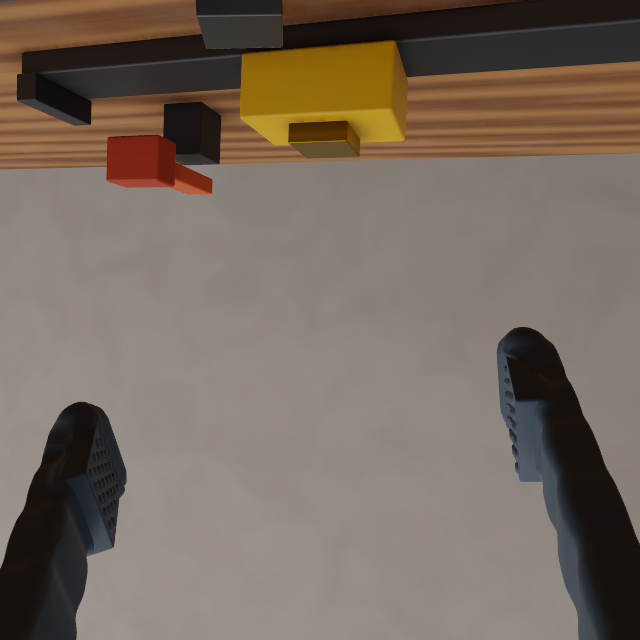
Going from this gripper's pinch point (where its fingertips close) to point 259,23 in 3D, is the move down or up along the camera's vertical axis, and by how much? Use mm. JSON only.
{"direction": "up", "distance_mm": 156}

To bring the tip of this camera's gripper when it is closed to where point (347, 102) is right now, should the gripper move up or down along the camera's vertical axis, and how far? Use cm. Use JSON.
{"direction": "up", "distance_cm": 14.8}

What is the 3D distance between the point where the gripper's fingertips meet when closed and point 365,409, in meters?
2.15

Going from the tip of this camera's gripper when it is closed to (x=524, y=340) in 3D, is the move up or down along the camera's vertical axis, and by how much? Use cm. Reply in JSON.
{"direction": "up", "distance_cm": 2.3}

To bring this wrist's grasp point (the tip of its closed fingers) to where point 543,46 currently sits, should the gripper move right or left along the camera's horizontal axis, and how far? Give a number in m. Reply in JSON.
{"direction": "right", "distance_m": 0.124}

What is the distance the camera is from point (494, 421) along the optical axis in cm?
214.1

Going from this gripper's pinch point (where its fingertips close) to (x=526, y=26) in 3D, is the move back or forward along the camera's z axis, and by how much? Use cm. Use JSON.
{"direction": "forward", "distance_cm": 9.4}

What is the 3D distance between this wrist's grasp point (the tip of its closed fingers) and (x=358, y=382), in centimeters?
213.9

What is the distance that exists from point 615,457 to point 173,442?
192.1cm

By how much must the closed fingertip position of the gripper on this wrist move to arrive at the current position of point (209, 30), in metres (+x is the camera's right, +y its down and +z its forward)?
(-0.044, -0.155, 0.056)

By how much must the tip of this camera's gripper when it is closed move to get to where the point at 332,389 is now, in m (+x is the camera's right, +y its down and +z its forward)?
(0.060, 0.278, 2.152)

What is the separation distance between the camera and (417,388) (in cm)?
222.2

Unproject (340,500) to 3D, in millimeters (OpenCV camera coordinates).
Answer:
(91, 799, 2336)

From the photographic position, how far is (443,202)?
2164 mm

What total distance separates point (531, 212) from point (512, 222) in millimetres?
79

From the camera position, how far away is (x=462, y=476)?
2.18 metres

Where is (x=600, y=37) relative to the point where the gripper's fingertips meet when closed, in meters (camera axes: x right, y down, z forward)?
(0.148, -0.174, 0.096)

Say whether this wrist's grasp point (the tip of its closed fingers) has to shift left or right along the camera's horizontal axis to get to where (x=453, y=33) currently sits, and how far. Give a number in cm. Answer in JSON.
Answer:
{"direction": "right", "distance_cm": 7.5}

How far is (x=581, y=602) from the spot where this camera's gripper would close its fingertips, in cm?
10.2

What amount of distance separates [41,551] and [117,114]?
17.90 inches
